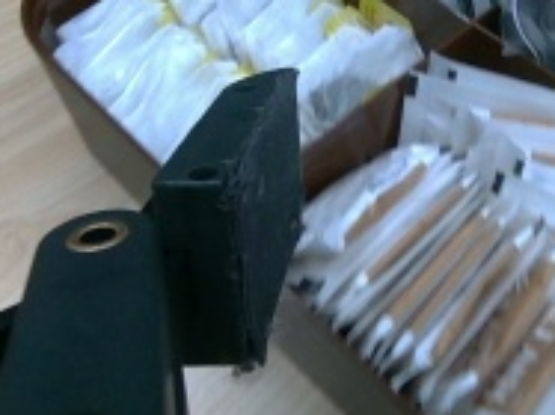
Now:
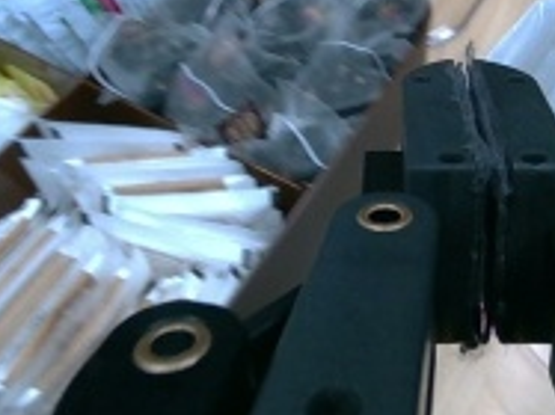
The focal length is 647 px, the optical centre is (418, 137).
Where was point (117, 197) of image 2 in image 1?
[534, 164]
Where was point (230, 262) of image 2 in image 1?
out of view
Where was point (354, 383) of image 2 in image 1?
on the gripper
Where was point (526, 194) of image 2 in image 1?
on the gripper
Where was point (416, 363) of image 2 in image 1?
on the gripper
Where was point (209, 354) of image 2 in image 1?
on the gripper
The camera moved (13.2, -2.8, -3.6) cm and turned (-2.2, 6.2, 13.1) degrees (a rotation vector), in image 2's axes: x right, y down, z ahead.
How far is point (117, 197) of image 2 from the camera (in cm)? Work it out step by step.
Match in image 1: (534, 164)
Lens distortion: small
Without the rotation = (534, 164) rotated by (2.2, -6.2, -13.1) degrees = (464, 120)
Disparity in x = 464 - 117 = 347 px
Pixels from centre = 464 - 418 = 46 px
Depth = (focal length * move right - pixels from centre * move ahead) / disparity = (647 * 13.2 - 46 * (-3.6)) / 347 = (8540.4 - (-165.6)) / 347 = 8706 / 347 = 25.1 cm
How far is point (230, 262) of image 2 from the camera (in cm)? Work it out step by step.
Match in image 1: out of view, so can't triangulate
Depth ~ 23.8 cm
